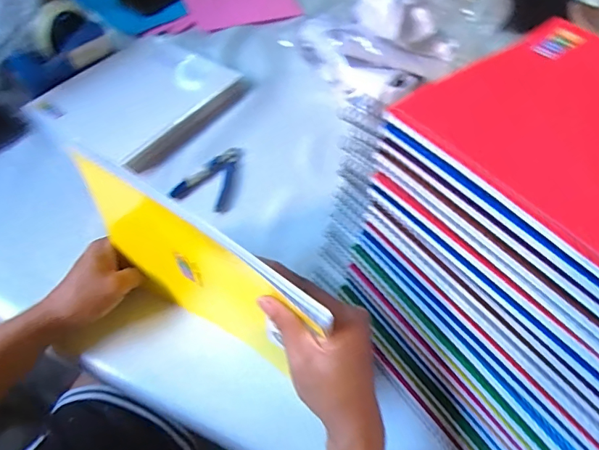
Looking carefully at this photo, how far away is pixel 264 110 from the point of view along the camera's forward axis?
2.302ft

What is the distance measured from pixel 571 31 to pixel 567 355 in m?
0.258

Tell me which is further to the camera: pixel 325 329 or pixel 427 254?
pixel 427 254

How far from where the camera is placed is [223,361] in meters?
0.443

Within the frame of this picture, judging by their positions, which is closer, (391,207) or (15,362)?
(391,207)

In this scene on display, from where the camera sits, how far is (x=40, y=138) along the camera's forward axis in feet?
1.987

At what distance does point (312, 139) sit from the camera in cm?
65.5

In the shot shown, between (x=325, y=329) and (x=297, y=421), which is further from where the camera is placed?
(x=297, y=421)

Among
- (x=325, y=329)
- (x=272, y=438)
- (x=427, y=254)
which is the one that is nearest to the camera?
(x=325, y=329)

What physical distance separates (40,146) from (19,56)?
139 millimetres

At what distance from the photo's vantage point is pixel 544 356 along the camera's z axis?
28.1cm

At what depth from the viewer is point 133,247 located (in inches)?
17.84

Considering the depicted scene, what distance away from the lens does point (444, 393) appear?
0.380 m

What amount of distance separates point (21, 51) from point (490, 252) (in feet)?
2.244

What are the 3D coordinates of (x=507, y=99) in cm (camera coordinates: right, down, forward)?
(15.3, -9.2, 32.0)

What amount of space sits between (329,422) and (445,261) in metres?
0.141

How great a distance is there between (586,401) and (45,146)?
0.659m

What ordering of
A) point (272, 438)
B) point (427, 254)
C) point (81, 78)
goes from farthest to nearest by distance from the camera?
point (81, 78) → point (272, 438) → point (427, 254)

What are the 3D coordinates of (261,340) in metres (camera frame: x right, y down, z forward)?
(-0.042, 0.126, 0.474)

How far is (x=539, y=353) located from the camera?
0.930 ft

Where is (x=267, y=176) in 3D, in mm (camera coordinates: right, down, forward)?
(-46, -68, 615)

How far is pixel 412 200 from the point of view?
0.318m

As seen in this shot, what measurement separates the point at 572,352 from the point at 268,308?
195 mm
